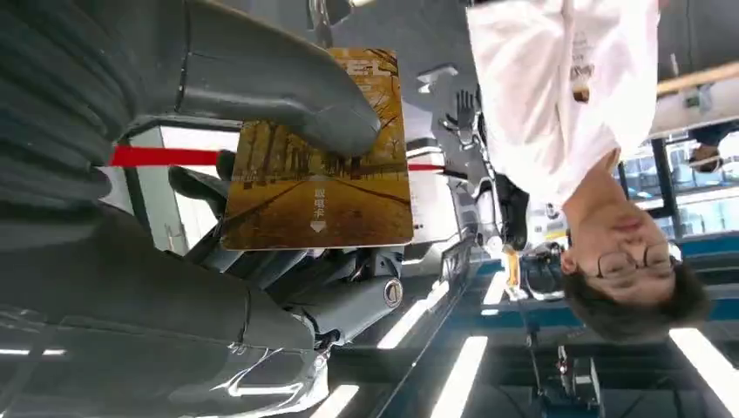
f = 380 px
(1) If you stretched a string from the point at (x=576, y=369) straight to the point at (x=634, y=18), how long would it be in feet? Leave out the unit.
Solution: 5.9
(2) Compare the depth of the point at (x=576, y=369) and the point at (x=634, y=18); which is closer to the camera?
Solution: point at (x=634, y=18)
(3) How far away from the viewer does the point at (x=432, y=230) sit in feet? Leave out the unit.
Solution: 19.2
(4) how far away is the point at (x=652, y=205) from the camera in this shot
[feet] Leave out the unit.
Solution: 18.2
